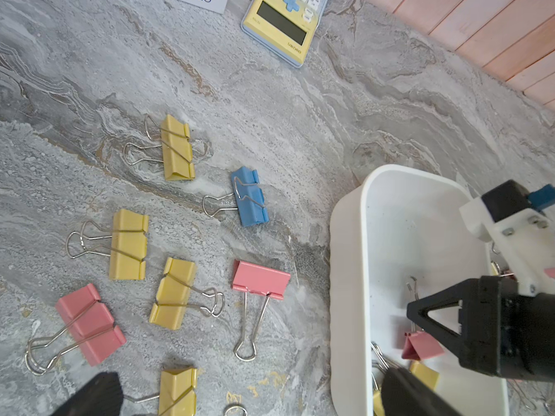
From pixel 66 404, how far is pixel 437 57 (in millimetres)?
558

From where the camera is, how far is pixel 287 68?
331 mm

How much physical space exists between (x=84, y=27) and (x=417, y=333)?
0.42 m

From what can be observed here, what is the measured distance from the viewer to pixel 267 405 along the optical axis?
0.24m

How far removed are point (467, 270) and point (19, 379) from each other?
0.40 metres

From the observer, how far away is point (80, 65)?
233 mm

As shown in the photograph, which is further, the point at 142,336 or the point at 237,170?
the point at 237,170

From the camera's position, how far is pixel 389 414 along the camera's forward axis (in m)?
0.09

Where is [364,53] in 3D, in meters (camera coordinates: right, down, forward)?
(0.112, -0.191, 0.392)

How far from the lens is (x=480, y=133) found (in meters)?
0.47

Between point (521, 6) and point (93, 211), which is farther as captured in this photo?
point (521, 6)

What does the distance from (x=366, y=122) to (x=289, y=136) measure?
114 mm

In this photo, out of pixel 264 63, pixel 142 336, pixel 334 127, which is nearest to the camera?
pixel 142 336

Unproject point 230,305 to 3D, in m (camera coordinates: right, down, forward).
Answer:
(-0.043, 0.082, 0.243)

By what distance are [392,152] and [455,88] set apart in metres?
0.19

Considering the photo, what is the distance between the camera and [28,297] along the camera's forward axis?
181 millimetres

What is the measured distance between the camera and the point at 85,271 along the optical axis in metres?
0.20

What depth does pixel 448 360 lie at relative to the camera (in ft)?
0.98

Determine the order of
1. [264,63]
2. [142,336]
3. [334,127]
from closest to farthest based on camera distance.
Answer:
1. [142,336]
2. [264,63]
3. [334,127]

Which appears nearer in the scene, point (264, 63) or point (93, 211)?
point (93, 211)

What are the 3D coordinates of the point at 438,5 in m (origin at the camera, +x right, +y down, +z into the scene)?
(0.240, -0.285, 0.461)

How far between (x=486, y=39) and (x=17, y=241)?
2.219 feet

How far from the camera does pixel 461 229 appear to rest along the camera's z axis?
32.2cm
